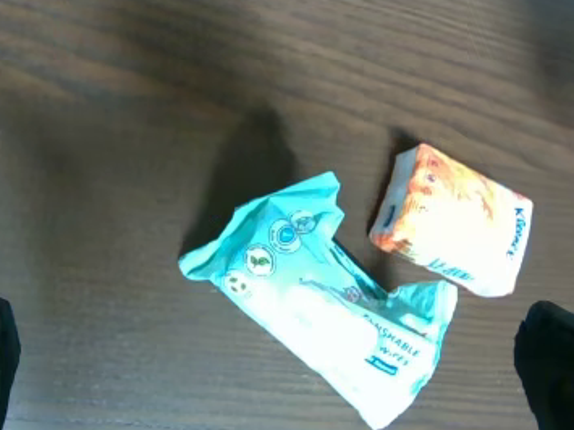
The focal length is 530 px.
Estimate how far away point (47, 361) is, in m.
0.213
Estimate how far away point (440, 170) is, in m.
0.253
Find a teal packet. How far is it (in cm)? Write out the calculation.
Pixel: (362, 332)
Opposite edges: (238, 208), (434, 367)
Apparent size = sqrt((434 - 238)^2 + (367 - 208)^2) = 252 px
Physical size: about 10.6 cm
Distance from the camera = focal length * physical size / apparent size = 530 * 10.6 / 252 = 22.3 cm
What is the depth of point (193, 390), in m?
0.227
